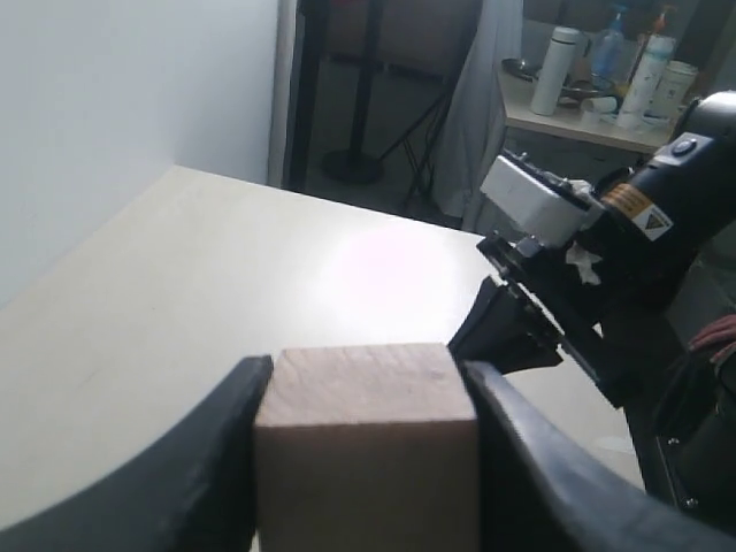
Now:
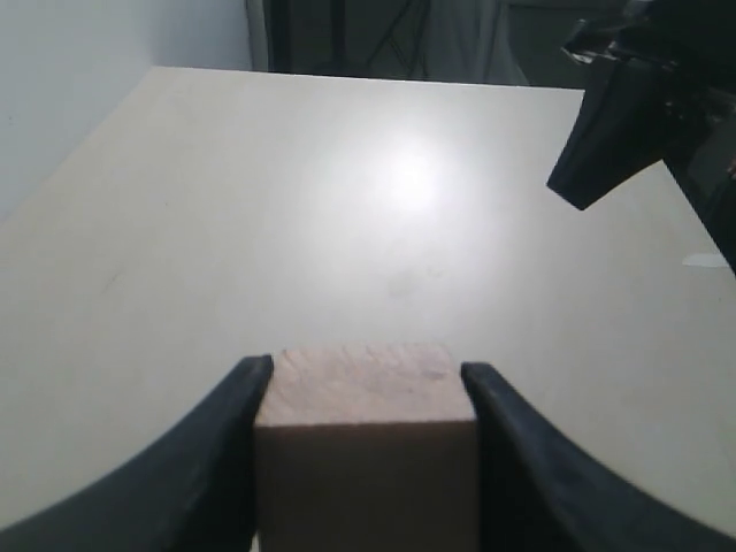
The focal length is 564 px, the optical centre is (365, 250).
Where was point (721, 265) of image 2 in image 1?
[631, 452]
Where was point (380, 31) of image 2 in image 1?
[397, 132]
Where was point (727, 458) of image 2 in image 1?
out of view
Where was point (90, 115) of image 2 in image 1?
[107, 209]
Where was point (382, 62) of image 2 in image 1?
[394, 159]
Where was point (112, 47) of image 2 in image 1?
[140, 151]
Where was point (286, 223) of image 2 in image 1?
[255, 344]
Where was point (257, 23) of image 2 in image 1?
[279, 122]
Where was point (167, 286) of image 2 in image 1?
[136, 393]
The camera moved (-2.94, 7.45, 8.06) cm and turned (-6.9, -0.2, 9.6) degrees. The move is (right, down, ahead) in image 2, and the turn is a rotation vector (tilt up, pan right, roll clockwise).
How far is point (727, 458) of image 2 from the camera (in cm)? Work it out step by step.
Match in image 1: out of view, so can't triangulate
Estimated depth ≈ 38.0 cm
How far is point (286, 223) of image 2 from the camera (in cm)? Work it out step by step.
Match in image 1: (255, 344)
Lens distortion: small
Without the rotation = (255, 344) rotated by (6.9, 0.2, -9.6) degrees = (270, 292)
Parallax in y = 292 - 223 = 69 px
Pixels from centre = 292 - 250 = 42 px
Depth = (focal length · move down - pixels from centre · move ahead) / parallax = (564 · 7.45 - 42 · 8.06) / 69 = (4201.8 - 338.52) / 69 = 3863.28 / 69 = 56.0 cm
